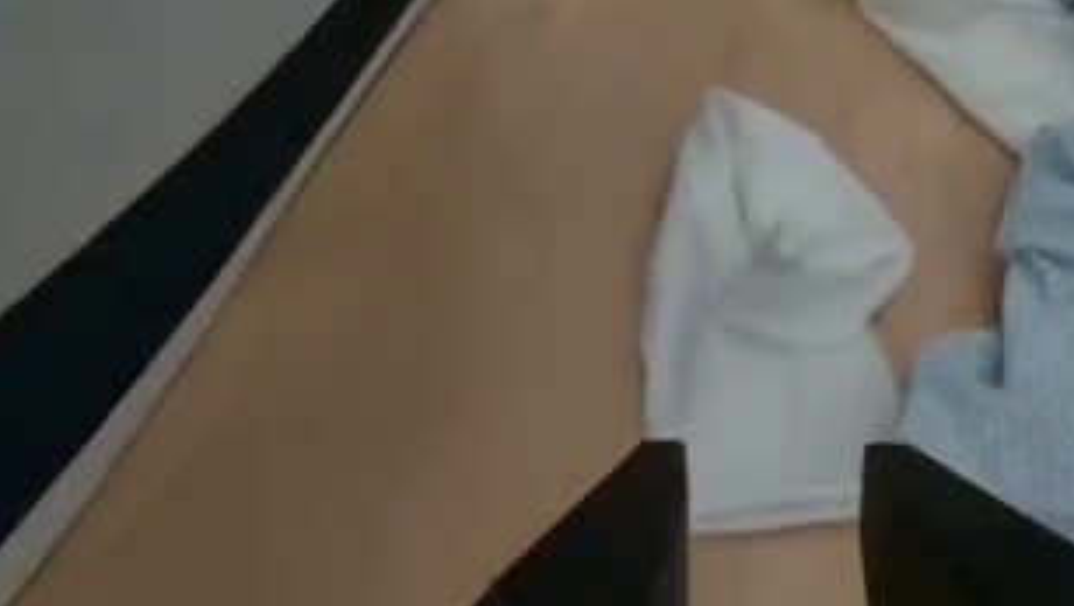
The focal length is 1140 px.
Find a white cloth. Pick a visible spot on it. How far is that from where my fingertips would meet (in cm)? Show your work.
Where the fingertips would meet: pixel (781, 501), depth ≈ 11.0 cm
White cloth: pixel (771, 310), depth ≈ 36.2 cm
Forward = object depth - fingertip depth = 36.2 - 11.0 = 25.2 cm
Right of the fingertips ≈ 2.0 cm
Down from the fingertips ≈ -1.7 cm
Total distance = sqrt(forward^2 + right^2 + down^2) = sqrt(25.2^2 + 2.0^2 + (-1.7)^2) = 25.3 cm
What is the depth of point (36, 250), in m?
0.203
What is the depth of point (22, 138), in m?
0.185
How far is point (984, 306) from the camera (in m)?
0.385
